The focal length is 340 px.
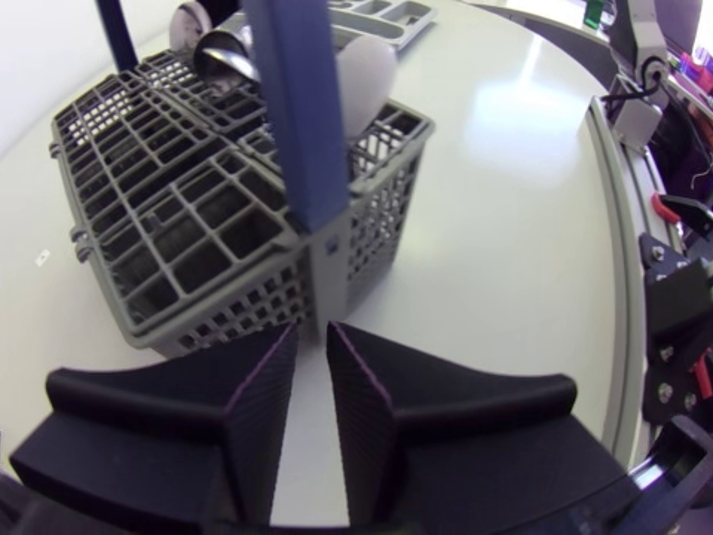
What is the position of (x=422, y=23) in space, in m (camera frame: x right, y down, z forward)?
(0.127, -0.408, 0.455)

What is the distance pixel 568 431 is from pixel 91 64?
82.0 cm

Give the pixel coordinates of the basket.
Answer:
(193, 223)

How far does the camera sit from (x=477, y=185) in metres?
0.288

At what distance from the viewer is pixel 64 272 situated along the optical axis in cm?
21.9

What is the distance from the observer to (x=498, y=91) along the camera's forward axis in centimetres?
38.9

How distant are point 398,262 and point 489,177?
13.5 centimetres

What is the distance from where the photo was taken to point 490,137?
1.077 ft

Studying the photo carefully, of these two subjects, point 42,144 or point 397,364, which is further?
point 42,144

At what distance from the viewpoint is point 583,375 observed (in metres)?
0.199

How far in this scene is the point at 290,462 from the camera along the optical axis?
0.553 ft

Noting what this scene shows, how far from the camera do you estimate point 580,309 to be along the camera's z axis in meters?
0.226

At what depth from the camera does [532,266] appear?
0.245 meters

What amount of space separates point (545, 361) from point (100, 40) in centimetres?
87.1

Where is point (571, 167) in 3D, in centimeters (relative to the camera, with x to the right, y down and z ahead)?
(24.8, -10.6, 31.5)

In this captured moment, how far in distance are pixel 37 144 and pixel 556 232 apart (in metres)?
0.703

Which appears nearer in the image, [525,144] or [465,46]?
[525,144]

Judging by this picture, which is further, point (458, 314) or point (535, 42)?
point (535, 42)
